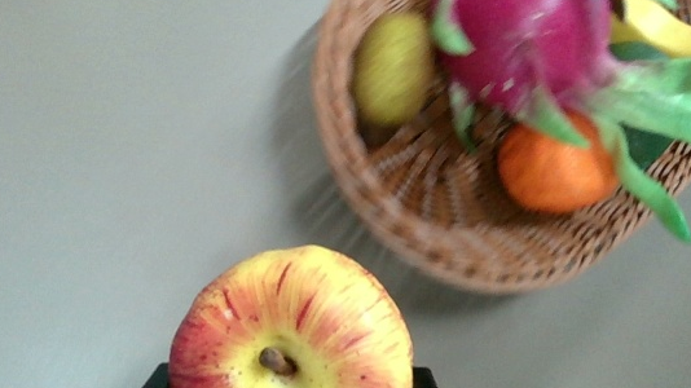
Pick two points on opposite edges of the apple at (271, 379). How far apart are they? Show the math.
Real size ~ 6.4 cm
Endpoints: (171, 387), (411, 368)
Size in pixels = sqrt((411 - 171)**2 + (387 - 368)**2) = 241 px
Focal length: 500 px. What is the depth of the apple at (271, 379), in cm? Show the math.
Distance = focal length * real size / size in pixels = 500 * 6.4 / 241 = 13.3 cm
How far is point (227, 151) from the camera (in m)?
0.336
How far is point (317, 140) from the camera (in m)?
0.348
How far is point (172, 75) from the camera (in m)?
0.331
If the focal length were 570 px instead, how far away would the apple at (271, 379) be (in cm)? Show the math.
Distance = focal length * real size / size in pixels = 570 * 6.4 / 241 = 15.1 cm
